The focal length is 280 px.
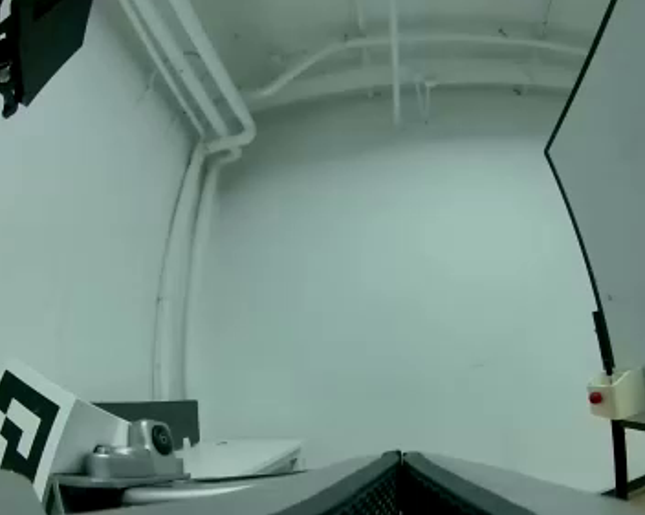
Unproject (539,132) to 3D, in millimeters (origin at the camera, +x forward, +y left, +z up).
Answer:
(1954, -1834, 1225)

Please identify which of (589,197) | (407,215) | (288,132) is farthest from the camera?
(288,132)

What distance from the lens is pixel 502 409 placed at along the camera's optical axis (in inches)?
49.71

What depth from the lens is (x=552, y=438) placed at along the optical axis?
1.090m

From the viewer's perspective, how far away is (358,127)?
92.05 inches

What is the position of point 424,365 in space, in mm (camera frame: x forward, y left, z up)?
(1495, -596, -647)

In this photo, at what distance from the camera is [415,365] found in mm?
1511

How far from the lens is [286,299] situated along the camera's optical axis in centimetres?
188.9

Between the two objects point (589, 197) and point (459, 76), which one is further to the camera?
point (459, 76)

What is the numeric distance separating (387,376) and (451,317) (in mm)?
549

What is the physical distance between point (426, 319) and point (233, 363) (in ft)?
4.329

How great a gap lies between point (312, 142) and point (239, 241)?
3.324 feet

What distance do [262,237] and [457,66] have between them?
212.5cm

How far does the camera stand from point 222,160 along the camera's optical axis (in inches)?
92.88

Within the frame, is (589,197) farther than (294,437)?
No

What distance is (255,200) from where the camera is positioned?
227.4cm

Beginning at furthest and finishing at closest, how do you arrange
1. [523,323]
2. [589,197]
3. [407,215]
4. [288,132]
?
[288,132] > [407,215] > [523,323] > [589,197]

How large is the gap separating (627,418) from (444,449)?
118.2 centimetres

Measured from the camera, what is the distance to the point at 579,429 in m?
1.044

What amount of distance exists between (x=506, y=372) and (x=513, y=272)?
0.686m

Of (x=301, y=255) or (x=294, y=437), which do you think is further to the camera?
(x=301, y=255)

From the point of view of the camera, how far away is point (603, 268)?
52.7 cm

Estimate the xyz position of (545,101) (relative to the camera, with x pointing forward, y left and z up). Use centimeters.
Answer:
(208.4, -205.4, 168.5)
